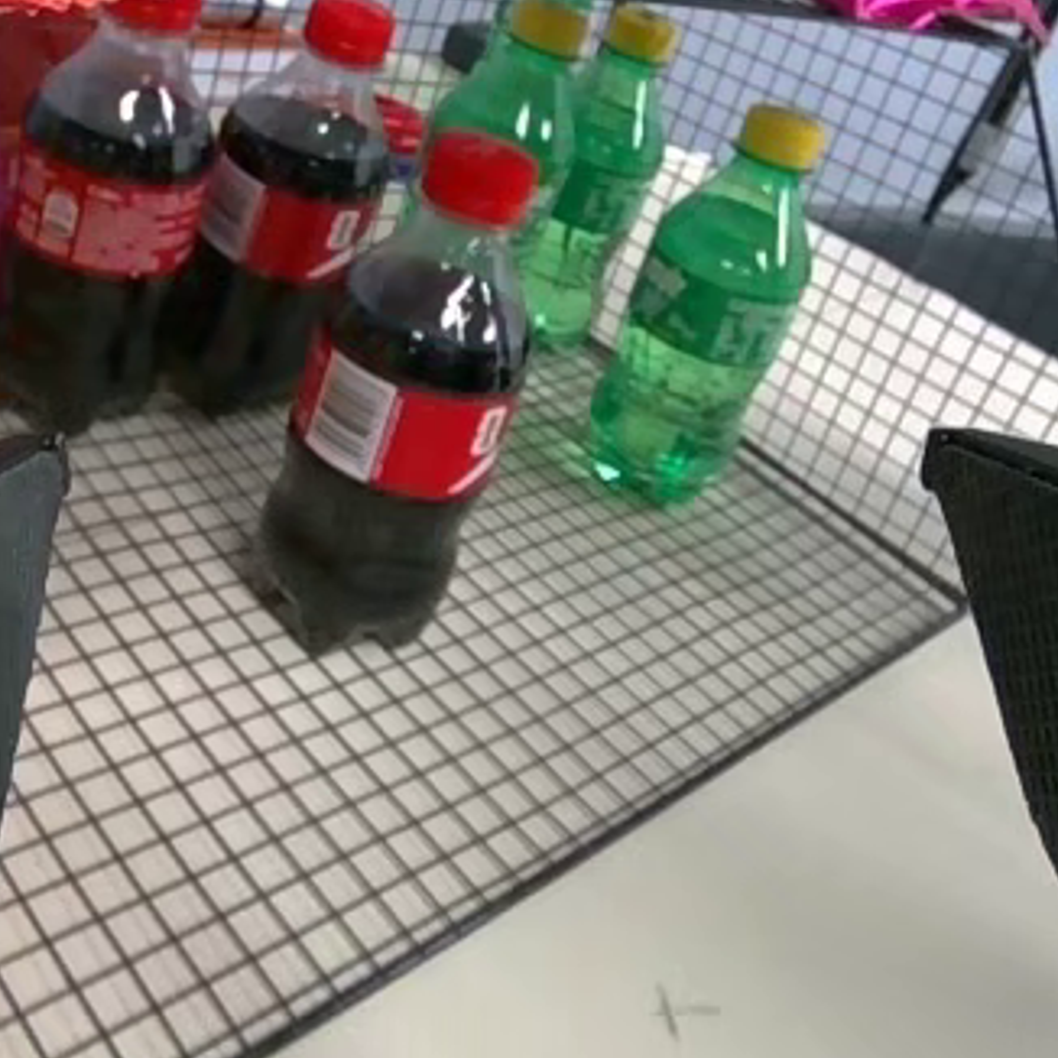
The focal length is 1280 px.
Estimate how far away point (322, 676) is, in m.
0.366
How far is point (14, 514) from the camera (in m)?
0.091
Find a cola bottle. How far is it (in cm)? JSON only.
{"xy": [300, 176], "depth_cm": 40.6}
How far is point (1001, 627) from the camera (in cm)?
9.2
